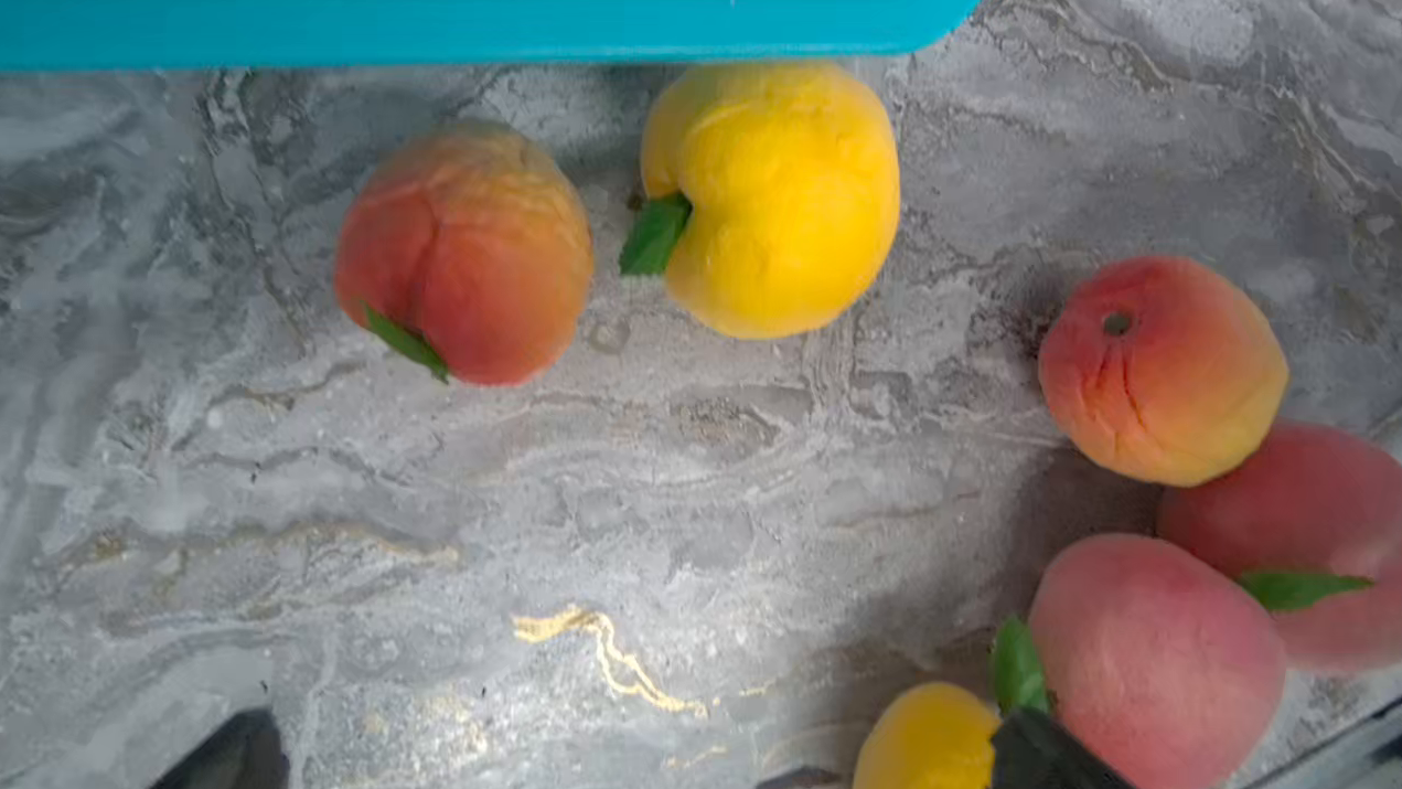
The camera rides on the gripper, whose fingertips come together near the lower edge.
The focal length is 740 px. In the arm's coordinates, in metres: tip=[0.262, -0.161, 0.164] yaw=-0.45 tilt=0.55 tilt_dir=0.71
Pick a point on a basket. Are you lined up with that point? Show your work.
Basket: pixel (287, 30)
Where the gripper would land: (533, 517)
Offset right in the image ≈ -0.054 m
Offset up in the image ≈ 0.104 m
Image right, in the arm's axes = (cos(yaw), sin(yaw)) = (cos(-0.45), sin(-0.45)) = (0.900, -0.435)
Image up, in the arm's axes = (-sin(yaw), cos(yaw)) = (0.435, 0.900)
Move = offset right × image right + offset up × image up = -0.054 × (0.900, -0.435) + 0.104 × (0.435, 0.900) = (-0.003, 0.117) m
Target = tip + move = (0.262, -0.161) + (-0.003, 0.117) = (0.259, -0.044) m
Distance to move = √((-0.003)² + 0.117²) = 0.117 m
Lined up (within 0.02 m)? 0.117 ≥ 0.02, so no
